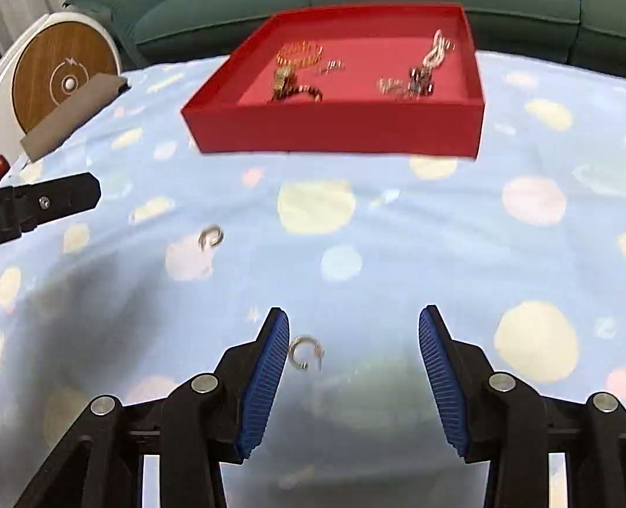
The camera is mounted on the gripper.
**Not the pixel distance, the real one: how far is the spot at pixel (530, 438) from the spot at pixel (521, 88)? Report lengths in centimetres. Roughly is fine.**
34 centimetres.

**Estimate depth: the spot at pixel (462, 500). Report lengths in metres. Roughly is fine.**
0.12 metres.

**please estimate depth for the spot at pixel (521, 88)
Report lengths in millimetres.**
280 millimetres.

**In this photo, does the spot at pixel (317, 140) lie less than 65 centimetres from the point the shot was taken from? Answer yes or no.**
Yes.

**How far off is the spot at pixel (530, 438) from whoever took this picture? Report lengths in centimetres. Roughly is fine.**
6 centimetres.

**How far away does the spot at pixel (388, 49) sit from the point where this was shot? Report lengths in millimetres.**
368 millimetres.

